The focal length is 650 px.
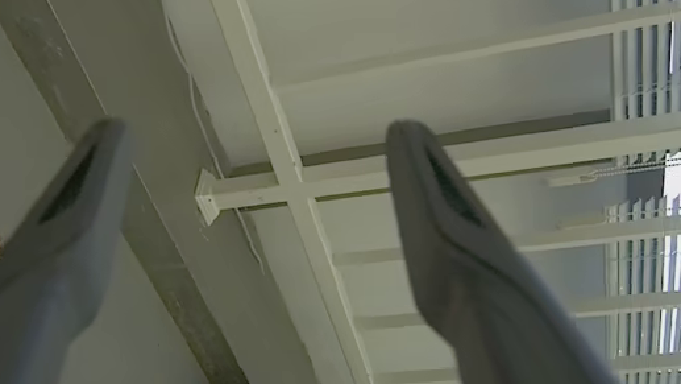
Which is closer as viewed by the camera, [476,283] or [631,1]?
[476,283]

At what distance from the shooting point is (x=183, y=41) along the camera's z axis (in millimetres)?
1124

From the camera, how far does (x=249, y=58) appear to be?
0.906 m

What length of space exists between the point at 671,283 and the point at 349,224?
597 mm

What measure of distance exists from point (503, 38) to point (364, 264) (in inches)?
21.89

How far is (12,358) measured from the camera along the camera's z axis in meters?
0.068

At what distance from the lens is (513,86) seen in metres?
1.165

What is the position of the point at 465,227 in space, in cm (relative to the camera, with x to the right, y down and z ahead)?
(1.6, 0.4, 8.7)

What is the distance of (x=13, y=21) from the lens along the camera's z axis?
0.726 m

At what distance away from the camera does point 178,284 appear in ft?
3.480

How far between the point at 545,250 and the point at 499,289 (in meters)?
1.222

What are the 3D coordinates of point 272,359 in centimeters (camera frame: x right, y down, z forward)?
(-14.7, 34.9, 140.3)

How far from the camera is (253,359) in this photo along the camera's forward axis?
1.283 metres

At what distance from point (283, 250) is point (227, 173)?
27.1 centimetres

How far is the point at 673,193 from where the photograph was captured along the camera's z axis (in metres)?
1.190

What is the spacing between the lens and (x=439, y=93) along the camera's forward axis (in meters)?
1.186

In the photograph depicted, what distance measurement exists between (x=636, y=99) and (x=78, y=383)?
920 mm

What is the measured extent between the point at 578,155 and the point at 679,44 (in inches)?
8.49

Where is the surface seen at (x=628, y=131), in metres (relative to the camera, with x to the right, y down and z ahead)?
(0.425, -0.094, 1.028)
